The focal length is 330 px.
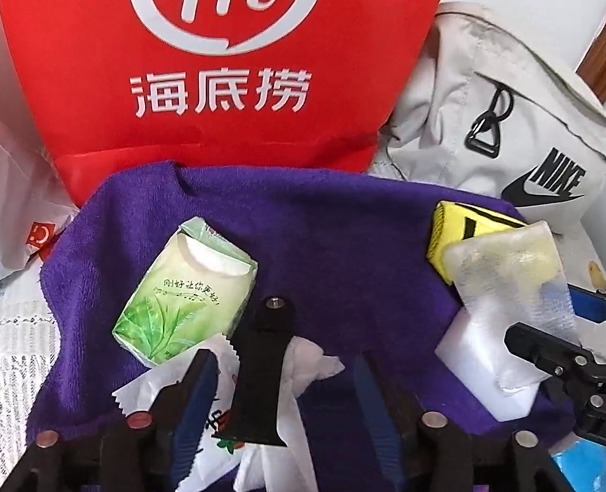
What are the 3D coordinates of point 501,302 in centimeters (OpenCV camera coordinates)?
(13.8, 3.6, 19.4)

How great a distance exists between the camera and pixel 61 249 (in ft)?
0.468

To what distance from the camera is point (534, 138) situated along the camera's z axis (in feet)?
0.733

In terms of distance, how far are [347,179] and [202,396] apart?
0.170 metres

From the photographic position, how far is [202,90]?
0.152 meters

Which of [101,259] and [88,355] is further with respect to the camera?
[101,259]

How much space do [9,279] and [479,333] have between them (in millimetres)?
316

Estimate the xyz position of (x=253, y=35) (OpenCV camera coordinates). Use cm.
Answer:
(-2.2, -10.2, 13.2)

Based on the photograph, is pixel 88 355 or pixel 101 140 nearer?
pixel 88 355

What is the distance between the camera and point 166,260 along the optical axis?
0.162 m

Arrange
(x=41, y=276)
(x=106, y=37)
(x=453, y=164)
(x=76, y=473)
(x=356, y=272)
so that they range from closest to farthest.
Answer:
1. (x=76, y=473)
2. (x=106, y=37)
3. (x=41, y=276)
4. (x=356, y=272)
5. (x=453, y=164)

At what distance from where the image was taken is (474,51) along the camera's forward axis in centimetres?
20.1

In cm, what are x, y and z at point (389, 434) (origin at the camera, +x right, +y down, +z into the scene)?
(2.4, 5.0, 7.4)

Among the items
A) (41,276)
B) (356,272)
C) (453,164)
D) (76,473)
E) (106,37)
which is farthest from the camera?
(453,164)

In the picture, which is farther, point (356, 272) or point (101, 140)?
point (356, 272)

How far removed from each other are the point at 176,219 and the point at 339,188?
10.8 cm

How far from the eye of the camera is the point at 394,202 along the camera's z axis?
0.233 m

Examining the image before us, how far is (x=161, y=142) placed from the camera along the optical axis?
0.175 metres

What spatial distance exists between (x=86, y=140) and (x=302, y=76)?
129 mm

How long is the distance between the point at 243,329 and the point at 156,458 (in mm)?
106

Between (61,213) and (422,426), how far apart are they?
0.246 metres

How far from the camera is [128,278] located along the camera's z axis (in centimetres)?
16.4

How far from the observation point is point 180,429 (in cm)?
6.9
